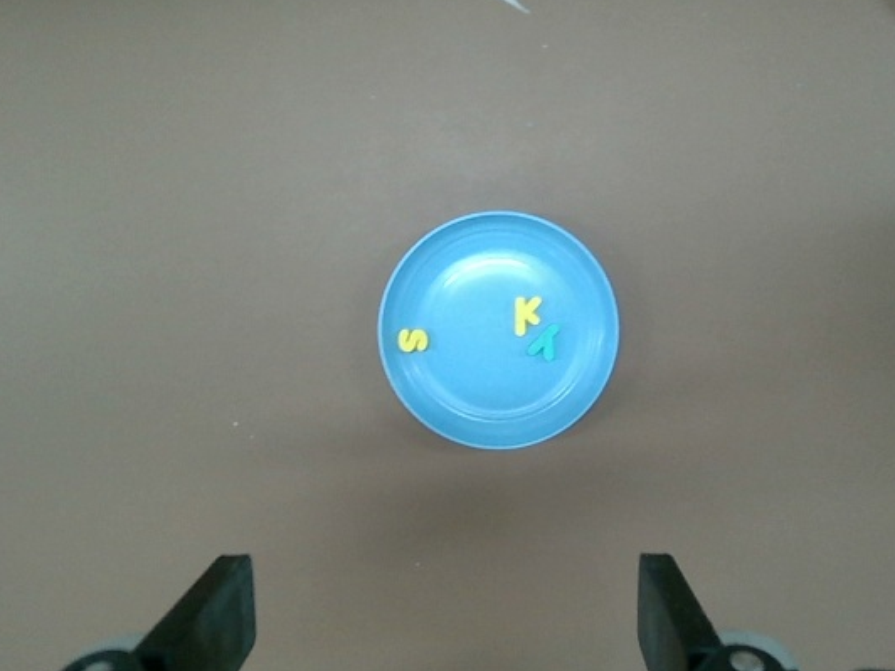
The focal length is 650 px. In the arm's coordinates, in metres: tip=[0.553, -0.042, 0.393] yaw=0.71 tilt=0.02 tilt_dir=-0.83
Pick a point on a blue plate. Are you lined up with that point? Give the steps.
Blue plate: at (497, 365)
Going straight down, the gripper lands at: (477, 343)
Offset right in the image ~ 0.016 m
Offset up in the image ~ -0.020 m
Image right, in the arm's axes = (cos(yaw), sin(yaw)) = (cos(0.71), sin(0.71)) = (0.758, 0.652)
Image up, in the arm's axes = (-sin(yaw), cos(yaw)) = (-0.652, 0.758)
Move = offset right * image right + offset up * image up = 0.016 * (0.758, 0.652) + (-0.020) * (-0.652, 0.758) = (0.025, -0.005) m
Goal = tip + move = (0.553, -0.042) + (0.025, -0.005) = (0.578, -0.047) m
Length of the move = sqrt(0.025**2 + (-0.005)**2) = 0.025 m
Lined up (within 0.02 m)? 0.025 >= 0.02, so no
